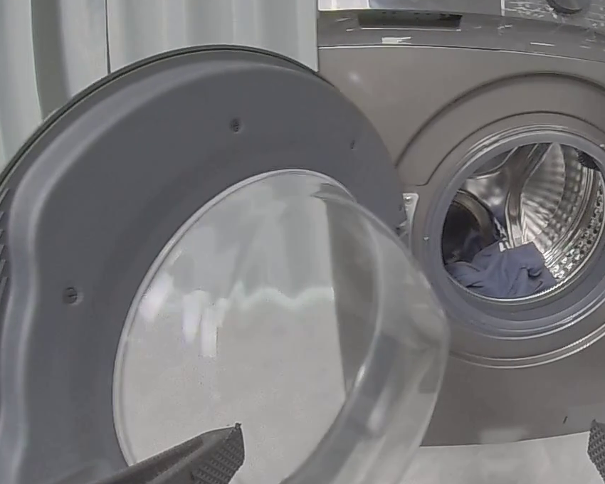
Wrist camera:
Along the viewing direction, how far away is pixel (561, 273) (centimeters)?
56.7
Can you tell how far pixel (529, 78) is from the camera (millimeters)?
367
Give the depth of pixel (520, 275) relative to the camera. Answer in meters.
0.598
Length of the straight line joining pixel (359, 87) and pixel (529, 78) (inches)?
8.4
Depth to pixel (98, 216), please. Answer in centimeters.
17.2
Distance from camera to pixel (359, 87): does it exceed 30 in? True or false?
false
